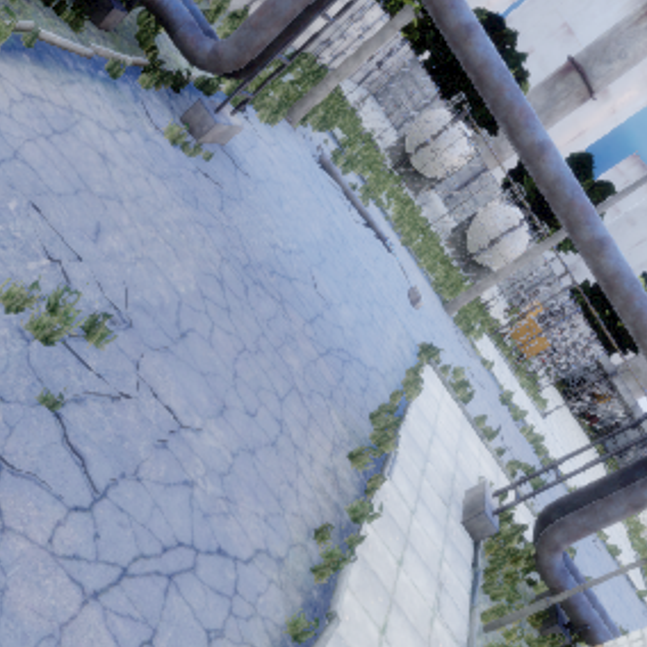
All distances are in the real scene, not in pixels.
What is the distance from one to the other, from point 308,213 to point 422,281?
33.8 ft

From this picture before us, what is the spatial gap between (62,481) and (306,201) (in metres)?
15.2

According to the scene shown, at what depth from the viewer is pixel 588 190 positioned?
59.2m

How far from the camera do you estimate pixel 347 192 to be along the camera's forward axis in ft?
84.0

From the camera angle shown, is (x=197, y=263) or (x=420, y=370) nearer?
(x=197, y=263)

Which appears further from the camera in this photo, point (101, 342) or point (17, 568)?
point (101, 342)

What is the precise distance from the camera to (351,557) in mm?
10035

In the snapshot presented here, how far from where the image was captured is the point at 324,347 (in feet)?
48.9

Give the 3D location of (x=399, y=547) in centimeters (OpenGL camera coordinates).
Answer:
(130, -386, -1208)

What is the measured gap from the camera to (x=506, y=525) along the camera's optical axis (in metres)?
18.4

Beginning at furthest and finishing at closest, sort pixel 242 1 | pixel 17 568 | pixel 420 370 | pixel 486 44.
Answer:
pixel 242 1 → pixel 420 370 → pixel 486 44 → pixel 17 568

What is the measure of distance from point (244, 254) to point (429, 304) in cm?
1483

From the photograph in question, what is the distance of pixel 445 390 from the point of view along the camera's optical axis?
72.1 feet

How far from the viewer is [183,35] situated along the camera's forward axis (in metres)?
15.2

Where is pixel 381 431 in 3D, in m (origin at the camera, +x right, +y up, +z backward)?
(1.10, -2.15, -14.02)

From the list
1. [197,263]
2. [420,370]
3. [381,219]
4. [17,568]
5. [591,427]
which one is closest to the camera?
[17,568]

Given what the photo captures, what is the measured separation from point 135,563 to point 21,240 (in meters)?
3.88

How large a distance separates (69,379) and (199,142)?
9.27 metres

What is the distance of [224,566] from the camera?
762 centimetres

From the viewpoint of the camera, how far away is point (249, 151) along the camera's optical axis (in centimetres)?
1869

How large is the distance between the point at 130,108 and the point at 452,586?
10378mm

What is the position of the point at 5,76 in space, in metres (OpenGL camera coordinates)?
(-4.29, 3.21, -10.25)

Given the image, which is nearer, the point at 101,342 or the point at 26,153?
the point at 101,342
